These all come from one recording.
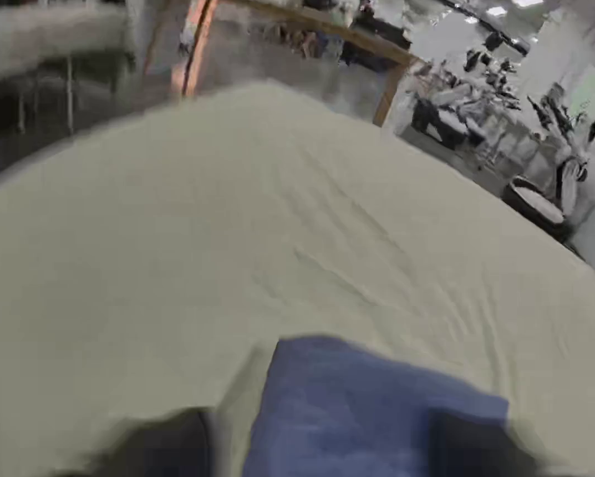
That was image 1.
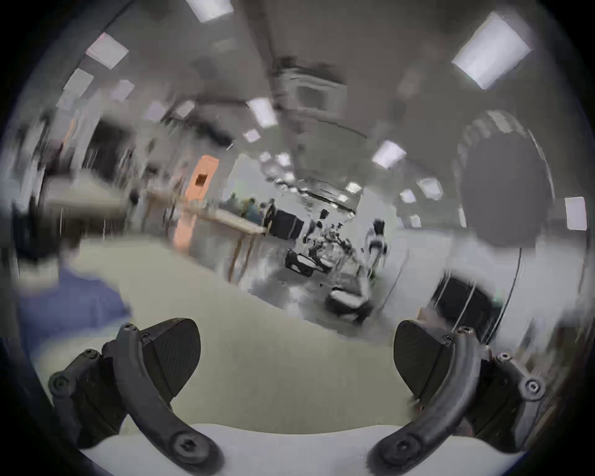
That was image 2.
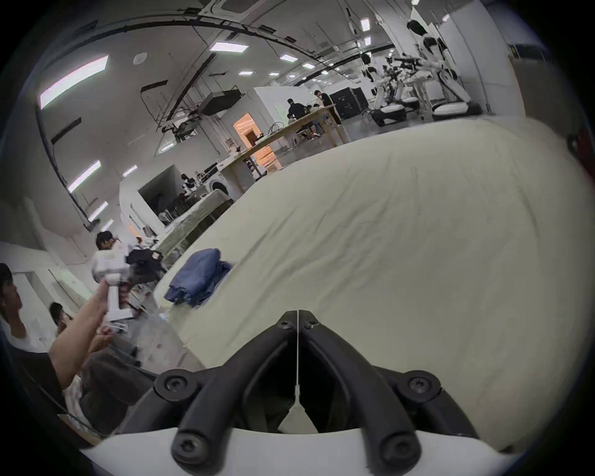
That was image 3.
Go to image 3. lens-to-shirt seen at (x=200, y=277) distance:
41.6 centimetres
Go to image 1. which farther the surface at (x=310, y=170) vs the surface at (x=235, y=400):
the surface at (x=310, y=170)
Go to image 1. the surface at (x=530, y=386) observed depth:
30.7 centimetres
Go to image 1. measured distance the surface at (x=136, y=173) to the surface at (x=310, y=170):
29.4 centimetres
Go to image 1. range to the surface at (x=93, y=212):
31.7 centimetres
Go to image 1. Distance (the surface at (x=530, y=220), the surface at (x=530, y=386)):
241.0 centimetres
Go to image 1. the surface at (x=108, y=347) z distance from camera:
21.2 centimetres
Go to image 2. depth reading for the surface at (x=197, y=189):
668.8 centimetres
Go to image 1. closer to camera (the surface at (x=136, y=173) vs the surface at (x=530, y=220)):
the surface at (x=136, y=173)
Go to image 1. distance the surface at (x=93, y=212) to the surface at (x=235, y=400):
26.4 centimetres
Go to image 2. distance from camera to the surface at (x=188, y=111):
478.9 centimetres
